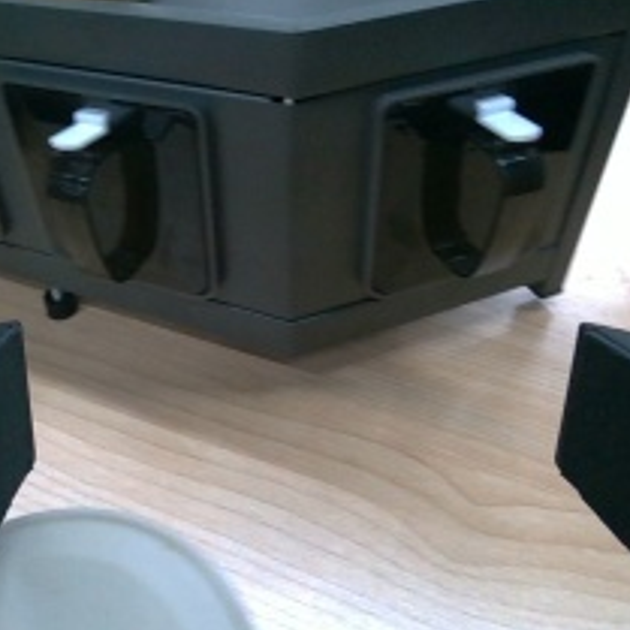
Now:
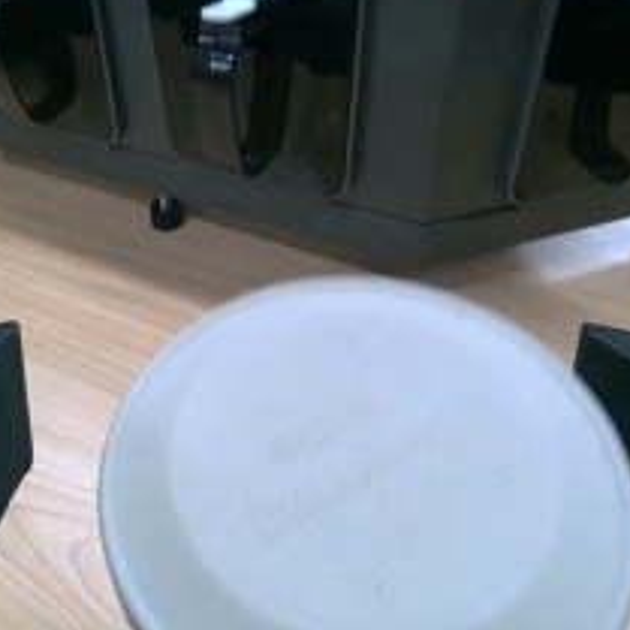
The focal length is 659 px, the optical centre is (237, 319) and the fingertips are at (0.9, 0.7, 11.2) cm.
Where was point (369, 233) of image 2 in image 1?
[243, 327]
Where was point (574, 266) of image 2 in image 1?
[448, 342]
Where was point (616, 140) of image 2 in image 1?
[468, 231]
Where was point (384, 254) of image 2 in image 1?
[260, 345]
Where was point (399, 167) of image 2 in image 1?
[260, 270]
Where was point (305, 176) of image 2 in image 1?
[178, 275]
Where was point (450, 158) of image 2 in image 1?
[307, 261]
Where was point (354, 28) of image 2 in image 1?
[198, 151]
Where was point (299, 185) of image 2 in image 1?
[172, 284]
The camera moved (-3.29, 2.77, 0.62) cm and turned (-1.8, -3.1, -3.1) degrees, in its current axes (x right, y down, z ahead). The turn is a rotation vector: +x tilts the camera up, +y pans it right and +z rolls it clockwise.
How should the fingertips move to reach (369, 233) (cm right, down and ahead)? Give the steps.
Same point in image 1: (243, 327)
Lens distortion: small
Without the rotation = (243, 327) rotated by (1.8, 3.1, 3.1) degrees = (279, 308)
Disparity in x = 279 - 369 = -90 px
Pixels from centre = 279 - 237 = 42 px
Depth = (focal length × move right - pixels from centre × move ahead) / disparity = (659 × (-3.29) - 42 × 0.62) / (-90) = (-2168.11 - 26.04) / (-90) = -2194.15 / (-90) = 24.4 cm
Right of the camera = (x - centre x) × depth / focal length = (369 - 237) × 24.4 / 659 = 4.9 cm
Down from the camera = (y - centre y) × depth / focal length = (233 - 319) × 24.4 / 659 = -3.2 cm
Offset = (right, down, depth) - fingertips = (4.9, -3.2, 24.4) - (0.9, 0.7, 11.2) = (4.0, -3.9, 13.2) cm
Would the fingertips close on that exact spot? no
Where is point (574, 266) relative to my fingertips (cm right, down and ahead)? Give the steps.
Same point in image 1: (448, 342)
Lens distortion: small
Without the rotation = (448, 342) rotated by (1.8, 3.1, 3.1) degrees = (487, 334)
Disparity in x = 487 - 574 = -87 px
Pixels from centre = 487 - 237 = 250 px
Depth = (focal length × move right - pixels from centre × move ahead) / disparity = (659 × (-3.29) - 250 × 0.62) / (-87) = (-2168.11 - 155) / (-87) = -2323.11 / (-87) = 26.7 cm
Right of the camera ≈ 13.8 cm
Down from the camera ≈ -2.2 cm
Offset = (right, down, depth) - fingertips = (13.8, -2.2, 26.7) - (0.9, 0.7, 11.2) = (12.9, -2.9, 15.5) cm
Would the fingertips close on that exact spot? no
